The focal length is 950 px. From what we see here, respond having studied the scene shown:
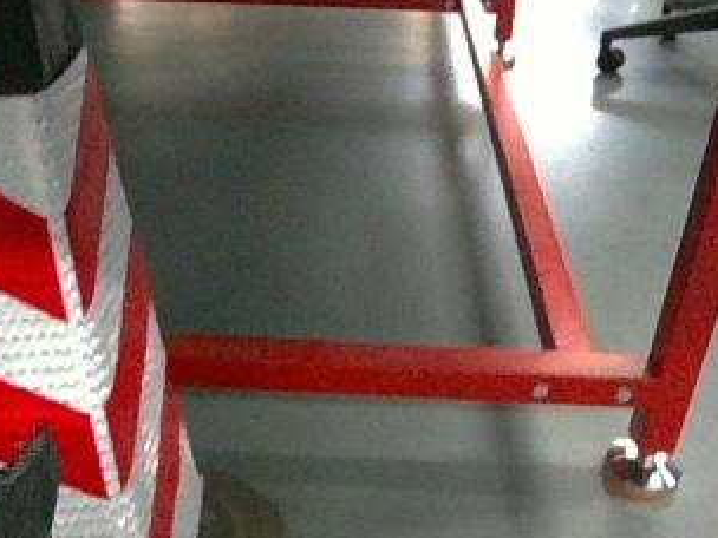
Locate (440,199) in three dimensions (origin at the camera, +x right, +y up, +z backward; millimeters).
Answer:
(127, 110, -1494)

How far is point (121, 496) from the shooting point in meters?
0.603

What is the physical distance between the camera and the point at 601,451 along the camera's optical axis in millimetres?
1020

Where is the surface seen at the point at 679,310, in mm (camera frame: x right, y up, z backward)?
(287, -37, -861)

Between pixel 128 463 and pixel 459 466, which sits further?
pixel 459 466

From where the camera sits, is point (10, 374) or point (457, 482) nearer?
point (10, 374)

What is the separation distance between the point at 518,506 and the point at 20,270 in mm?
598

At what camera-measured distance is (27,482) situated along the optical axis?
102mm

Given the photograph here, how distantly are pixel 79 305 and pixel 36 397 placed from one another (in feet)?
0.223

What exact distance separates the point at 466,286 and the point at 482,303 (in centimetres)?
4.4

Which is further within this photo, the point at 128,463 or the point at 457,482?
the point at 457,482

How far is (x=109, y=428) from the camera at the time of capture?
0.582 meters

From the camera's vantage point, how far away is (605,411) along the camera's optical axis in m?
1.076

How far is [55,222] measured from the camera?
521mm

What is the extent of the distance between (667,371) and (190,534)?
46.4cm

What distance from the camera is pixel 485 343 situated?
1.159 metres

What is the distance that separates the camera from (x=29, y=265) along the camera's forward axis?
20.79 inches

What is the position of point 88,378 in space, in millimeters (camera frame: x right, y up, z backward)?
(-163, -66, -564)

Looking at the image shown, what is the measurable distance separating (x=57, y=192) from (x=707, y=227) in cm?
54.8

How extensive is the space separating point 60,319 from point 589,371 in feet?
1.764

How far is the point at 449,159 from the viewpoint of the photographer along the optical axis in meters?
1.624
